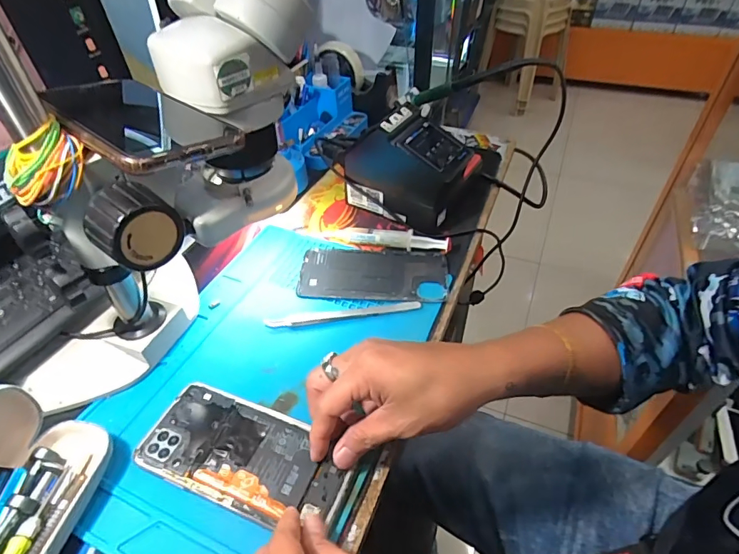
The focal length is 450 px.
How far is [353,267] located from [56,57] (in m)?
0.328

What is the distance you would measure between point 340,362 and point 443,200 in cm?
29.9

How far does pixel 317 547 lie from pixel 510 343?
0.185 m

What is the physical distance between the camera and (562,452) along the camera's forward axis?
485 mm

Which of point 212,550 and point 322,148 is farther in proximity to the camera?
point 322,148

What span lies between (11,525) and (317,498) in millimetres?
189

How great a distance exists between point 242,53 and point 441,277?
0.281 metres

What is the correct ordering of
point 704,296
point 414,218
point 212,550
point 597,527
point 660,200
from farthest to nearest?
point 660,200, point 414,218, point 597,527, point 704,296, point 212,550

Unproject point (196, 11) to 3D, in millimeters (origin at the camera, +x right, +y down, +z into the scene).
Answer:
(-131, -201, 345)

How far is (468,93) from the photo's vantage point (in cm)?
232.1

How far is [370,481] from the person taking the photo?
0.331m

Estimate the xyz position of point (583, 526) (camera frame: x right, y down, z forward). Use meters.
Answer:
(0.204, 0.237, 0.431)

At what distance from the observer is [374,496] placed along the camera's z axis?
0.325 metres

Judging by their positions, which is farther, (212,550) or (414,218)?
(414,218)

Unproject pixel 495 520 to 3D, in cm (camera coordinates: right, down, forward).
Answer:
(12.9, 24.9, 46.5)

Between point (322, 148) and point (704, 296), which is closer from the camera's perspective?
point (704, 296)

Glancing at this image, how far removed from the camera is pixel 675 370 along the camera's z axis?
36.3 centimetres

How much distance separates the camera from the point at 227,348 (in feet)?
1.354

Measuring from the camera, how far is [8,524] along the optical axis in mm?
282

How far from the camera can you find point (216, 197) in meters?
0.392

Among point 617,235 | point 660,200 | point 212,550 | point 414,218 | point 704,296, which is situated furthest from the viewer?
point 617,235

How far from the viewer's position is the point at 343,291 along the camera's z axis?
0.462 m

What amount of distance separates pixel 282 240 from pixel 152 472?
0.916ft
